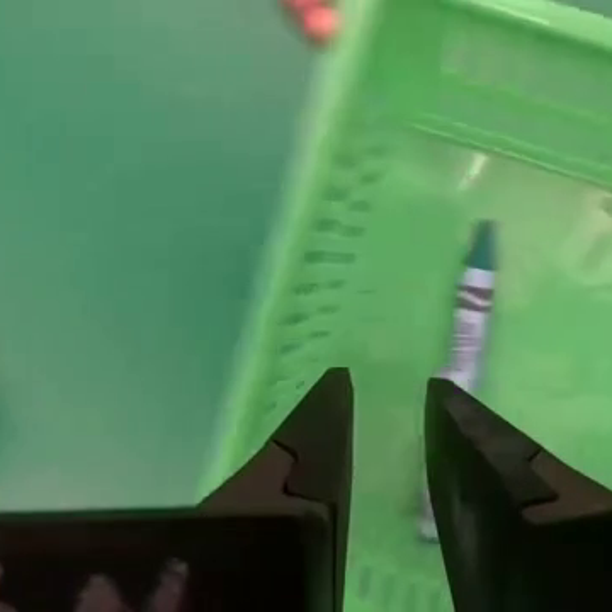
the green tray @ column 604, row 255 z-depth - 154 mm
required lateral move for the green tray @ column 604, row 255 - right
